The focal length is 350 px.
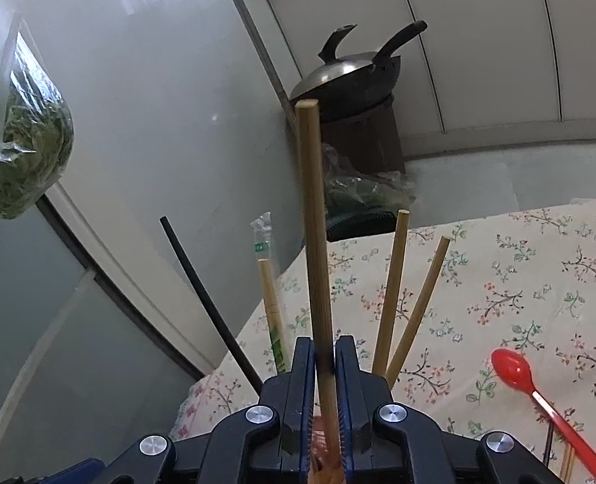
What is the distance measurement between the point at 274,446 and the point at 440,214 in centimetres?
88.0

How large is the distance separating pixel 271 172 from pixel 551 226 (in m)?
0.650

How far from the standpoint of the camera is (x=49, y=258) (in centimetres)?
28.8

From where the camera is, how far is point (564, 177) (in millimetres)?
746

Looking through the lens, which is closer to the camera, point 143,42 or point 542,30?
point 143,42

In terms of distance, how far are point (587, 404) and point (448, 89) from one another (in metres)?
0.956

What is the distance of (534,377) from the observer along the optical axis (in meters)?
0.224

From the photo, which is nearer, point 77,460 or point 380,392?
point 380,392

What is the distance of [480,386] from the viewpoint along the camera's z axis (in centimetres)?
24.3

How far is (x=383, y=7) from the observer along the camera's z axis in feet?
2.605

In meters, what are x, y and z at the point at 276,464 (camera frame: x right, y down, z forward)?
(-0.006, 0.048, 0.064)

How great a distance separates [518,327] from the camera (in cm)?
26.5

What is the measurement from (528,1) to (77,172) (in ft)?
3.543

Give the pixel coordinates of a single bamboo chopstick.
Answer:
[315, 234]

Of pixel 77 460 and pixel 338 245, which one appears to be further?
pixel 338 245

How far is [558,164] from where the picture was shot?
0.790m

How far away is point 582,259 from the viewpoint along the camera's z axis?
10.90 inches

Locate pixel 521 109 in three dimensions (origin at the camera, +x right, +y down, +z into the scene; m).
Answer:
(0.675, -0.420, 0.845)
